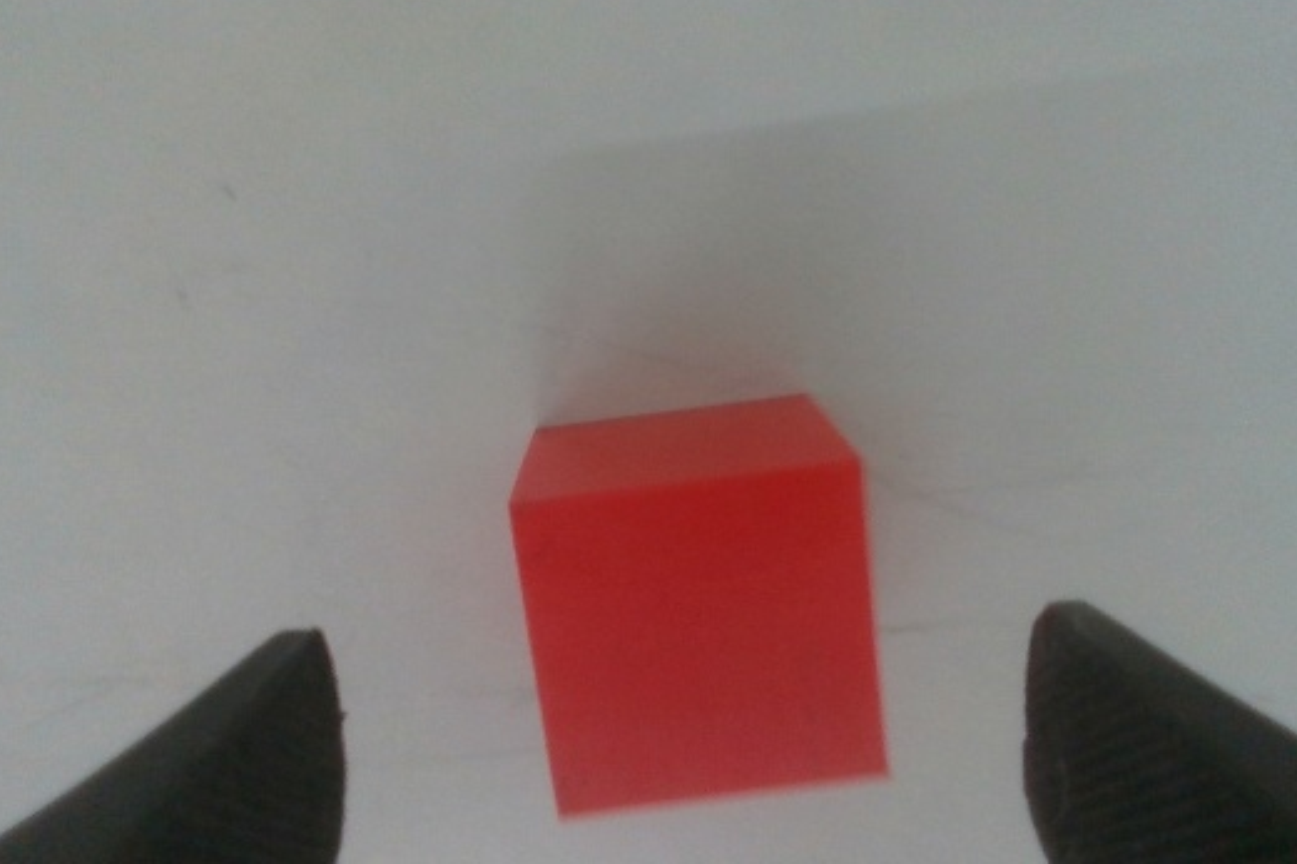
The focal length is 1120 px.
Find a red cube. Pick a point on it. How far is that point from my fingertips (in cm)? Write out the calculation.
Where the fingertips would meet: at (707, 692), depth ≈ 11.9 cm
Red cube: at (685, 511), depth ≈ 13.5 cm
Forward = object depth - fingertip depth = 13.5 - 11.9 = 1.6 cm
Right of the fingertips ≈ -0.2 cm
Down from the fingertips ≈ -1.8 cm
Distance = sqrt(forward^2 + right^2 + down^2) = sqrt(1.6^2 + (-0.2)^2 + (-1.8)^2) = 2.4 cm
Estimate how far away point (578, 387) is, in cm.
20.2
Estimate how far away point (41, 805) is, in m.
0.211
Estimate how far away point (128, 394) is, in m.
0.197
